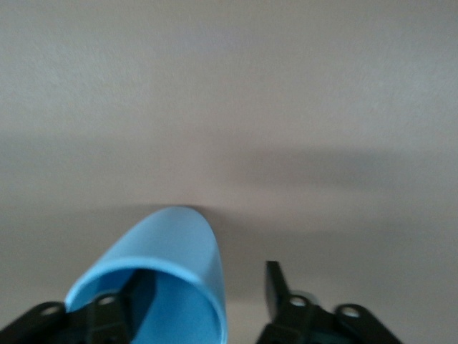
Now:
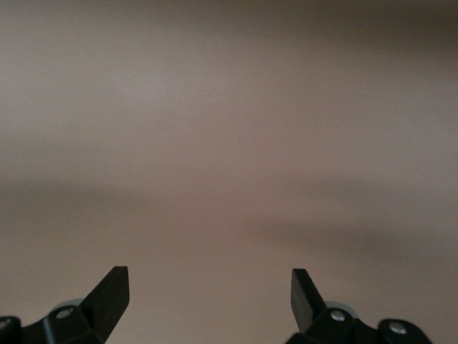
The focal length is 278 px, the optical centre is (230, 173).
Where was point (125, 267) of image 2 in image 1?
on the gripper
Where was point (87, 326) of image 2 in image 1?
on the gripper
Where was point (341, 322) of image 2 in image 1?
on the gripper
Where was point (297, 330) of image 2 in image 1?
on the gripper
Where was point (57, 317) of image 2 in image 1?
on the gripper
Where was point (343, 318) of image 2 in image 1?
on the gripper
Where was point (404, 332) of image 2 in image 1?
on the gripper
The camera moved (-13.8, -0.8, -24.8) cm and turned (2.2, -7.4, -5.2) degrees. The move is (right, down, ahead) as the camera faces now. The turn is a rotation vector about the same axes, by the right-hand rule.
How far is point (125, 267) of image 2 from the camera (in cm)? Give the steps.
In image 1: it moves with the camera, so can't triangulate
Depth ≈ 15.9 cm
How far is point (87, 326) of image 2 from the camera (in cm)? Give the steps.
In image 1: it moves with the camera, so can't triangulate
Depth ≈ 9.9 cm
